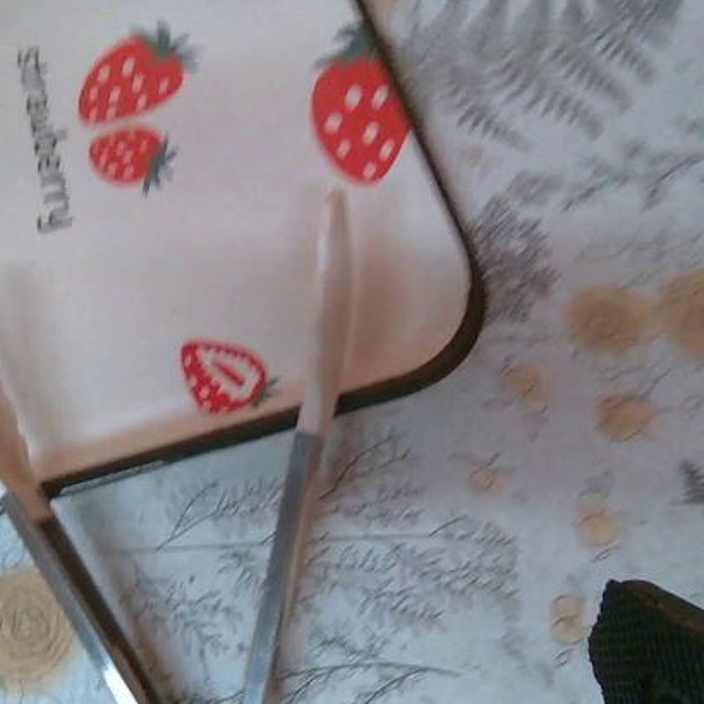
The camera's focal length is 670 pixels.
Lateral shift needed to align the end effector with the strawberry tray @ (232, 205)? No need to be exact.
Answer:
2cm left
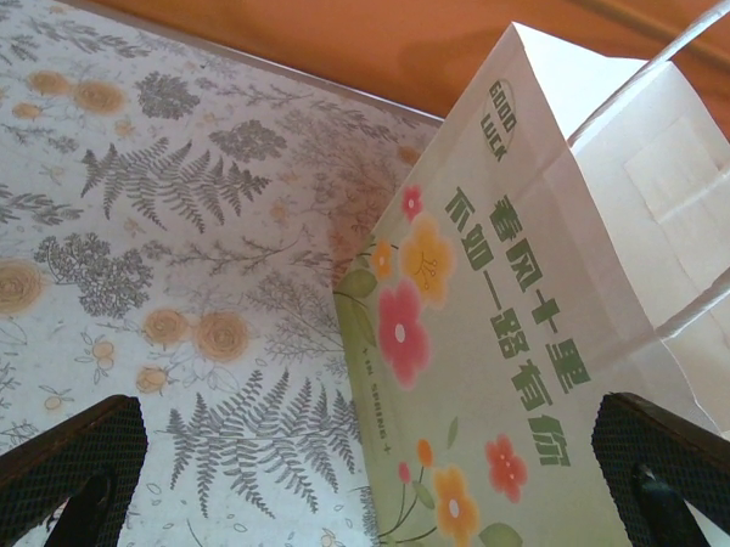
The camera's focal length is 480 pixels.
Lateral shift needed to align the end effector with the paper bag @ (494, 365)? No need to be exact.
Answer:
6cm right
